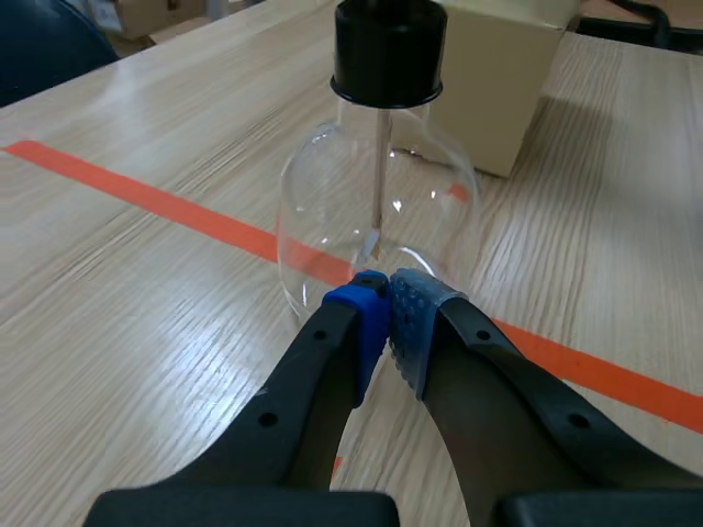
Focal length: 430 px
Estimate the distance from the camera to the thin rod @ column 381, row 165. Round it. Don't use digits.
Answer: sixteen centimetres
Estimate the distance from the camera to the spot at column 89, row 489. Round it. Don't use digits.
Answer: sixteen centimetres
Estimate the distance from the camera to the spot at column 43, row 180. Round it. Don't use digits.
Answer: thirty centimetres
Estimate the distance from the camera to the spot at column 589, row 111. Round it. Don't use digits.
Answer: forty-one centimetres
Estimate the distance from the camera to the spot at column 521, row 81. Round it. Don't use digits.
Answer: twenty-seven centimetres
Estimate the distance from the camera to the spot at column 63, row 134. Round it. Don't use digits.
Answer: thirty-four centimetres
